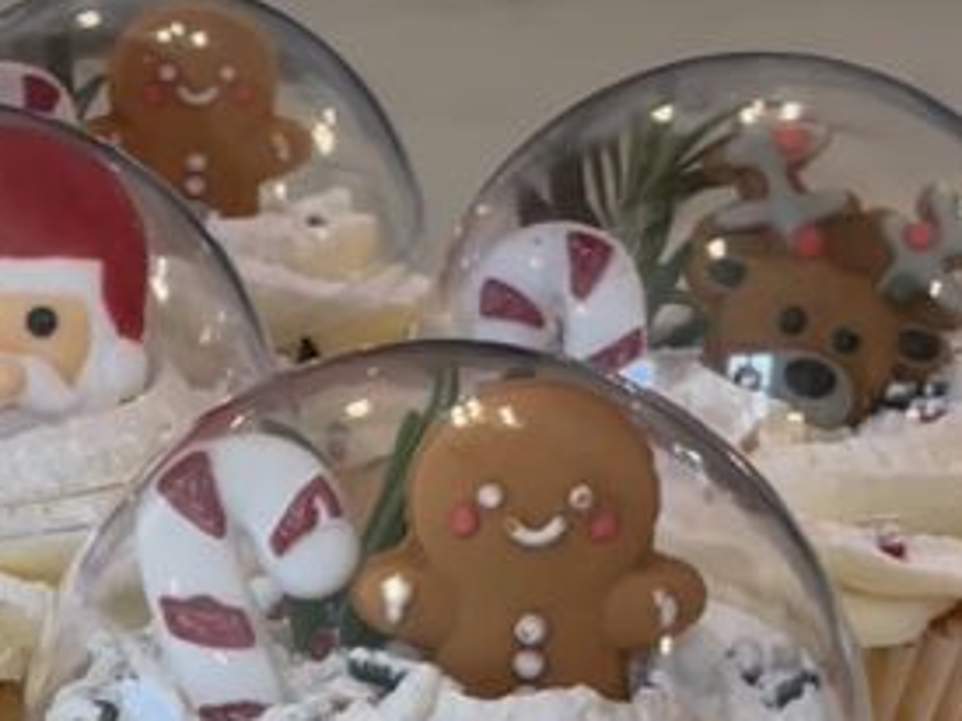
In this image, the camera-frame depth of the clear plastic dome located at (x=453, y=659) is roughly 53.4 centimeters.
